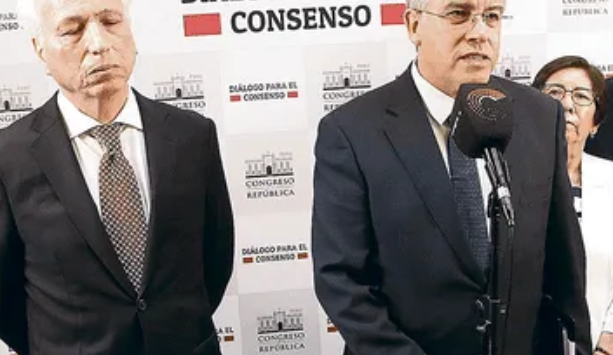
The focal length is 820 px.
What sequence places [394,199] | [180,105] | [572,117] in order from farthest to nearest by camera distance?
1. [180,105]
2. [572,117]
3. [394,199]

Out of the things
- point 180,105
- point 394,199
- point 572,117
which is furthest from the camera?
point 180,105

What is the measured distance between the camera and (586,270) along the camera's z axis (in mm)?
2204

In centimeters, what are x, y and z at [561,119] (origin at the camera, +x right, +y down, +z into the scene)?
(62, -14, 200)

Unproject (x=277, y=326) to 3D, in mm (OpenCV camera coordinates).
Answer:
(-120, 620, 3370)

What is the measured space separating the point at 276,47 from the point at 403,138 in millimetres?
1451

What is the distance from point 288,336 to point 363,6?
1.37 m

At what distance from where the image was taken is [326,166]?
6.42ft

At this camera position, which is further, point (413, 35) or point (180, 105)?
point (180, 105)

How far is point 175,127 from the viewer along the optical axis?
2.01m

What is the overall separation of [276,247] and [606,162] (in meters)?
1.36

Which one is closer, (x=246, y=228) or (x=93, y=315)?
(x=93, y=315)

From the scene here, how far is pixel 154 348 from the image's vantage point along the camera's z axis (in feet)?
6.25

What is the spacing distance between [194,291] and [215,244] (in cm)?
21

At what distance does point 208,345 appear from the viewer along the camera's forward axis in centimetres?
202

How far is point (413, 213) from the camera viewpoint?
185 cm

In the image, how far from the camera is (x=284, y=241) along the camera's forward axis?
334 cm

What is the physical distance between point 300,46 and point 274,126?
331 mm

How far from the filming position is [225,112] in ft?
10.7

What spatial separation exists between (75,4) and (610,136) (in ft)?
5.93

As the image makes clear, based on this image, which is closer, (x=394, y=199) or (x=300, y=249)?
(x=394, y=199)

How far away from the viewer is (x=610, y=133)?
9.08 ft

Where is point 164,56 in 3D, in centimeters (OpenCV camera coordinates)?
(-55, -47, 322)
